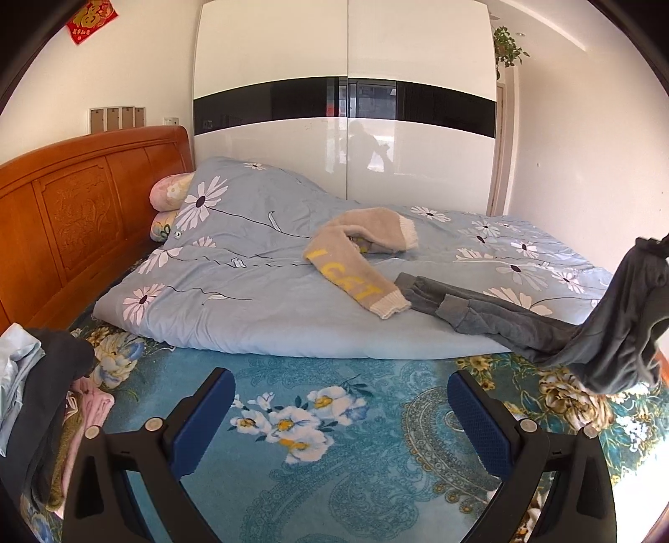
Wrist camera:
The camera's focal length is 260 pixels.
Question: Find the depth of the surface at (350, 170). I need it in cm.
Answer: 152.9 centimetres

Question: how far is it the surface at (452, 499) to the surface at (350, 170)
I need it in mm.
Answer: 1682 millimetres

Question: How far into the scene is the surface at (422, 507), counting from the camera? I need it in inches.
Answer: 9.3 inches

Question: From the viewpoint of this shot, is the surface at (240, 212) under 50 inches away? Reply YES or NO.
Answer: YES

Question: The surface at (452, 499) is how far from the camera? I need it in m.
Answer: 0.238 metres

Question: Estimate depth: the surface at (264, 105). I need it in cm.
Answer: 129.5 centimetres

